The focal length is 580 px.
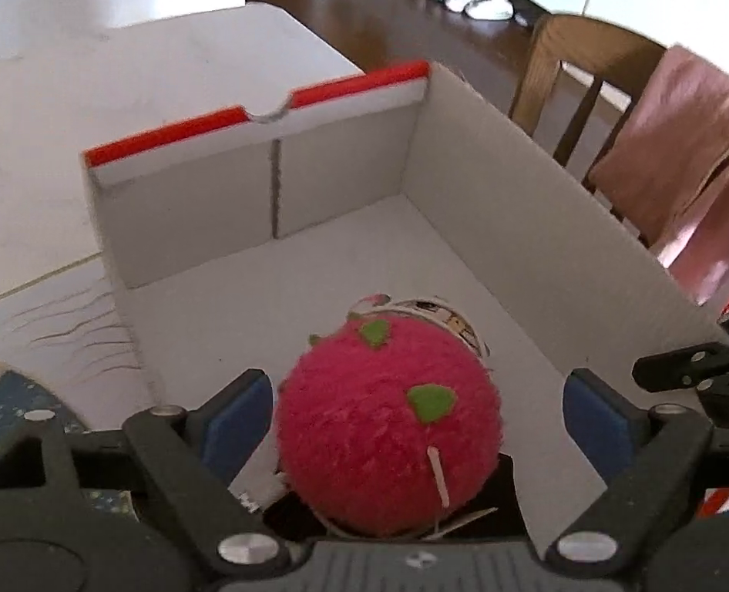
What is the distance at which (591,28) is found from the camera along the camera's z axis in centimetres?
59.4

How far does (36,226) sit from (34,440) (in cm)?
33.0

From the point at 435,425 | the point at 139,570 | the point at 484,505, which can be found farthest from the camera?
the point at 484,505

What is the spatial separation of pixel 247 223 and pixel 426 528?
207 millimetres

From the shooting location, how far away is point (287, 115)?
0.293 metres

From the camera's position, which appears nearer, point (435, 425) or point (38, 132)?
point (435, 425)

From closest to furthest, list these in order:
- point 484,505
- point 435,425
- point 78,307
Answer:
point 435,425 → point 484,505 → point 78,307

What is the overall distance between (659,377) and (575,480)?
3.10 inches

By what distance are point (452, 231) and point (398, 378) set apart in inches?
6.70

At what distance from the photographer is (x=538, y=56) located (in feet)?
2.116

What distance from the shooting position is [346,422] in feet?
0.705

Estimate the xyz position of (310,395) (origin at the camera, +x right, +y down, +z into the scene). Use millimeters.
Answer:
(-22, 40, 227)

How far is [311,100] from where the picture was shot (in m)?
0.295

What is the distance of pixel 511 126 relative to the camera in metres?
0.288

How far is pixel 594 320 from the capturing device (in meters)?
0.287

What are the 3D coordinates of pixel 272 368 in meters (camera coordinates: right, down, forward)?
(-0.051, 0.040, 0.314)

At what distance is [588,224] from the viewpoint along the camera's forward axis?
26.6 cm

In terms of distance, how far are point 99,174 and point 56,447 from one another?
20.5 centimetres

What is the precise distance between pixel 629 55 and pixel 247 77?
44.1cm

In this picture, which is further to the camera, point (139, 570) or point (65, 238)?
point (65, 238)

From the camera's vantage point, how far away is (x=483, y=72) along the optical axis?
1.920 meters

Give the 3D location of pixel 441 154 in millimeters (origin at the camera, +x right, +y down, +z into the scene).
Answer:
(48, -87, 349)
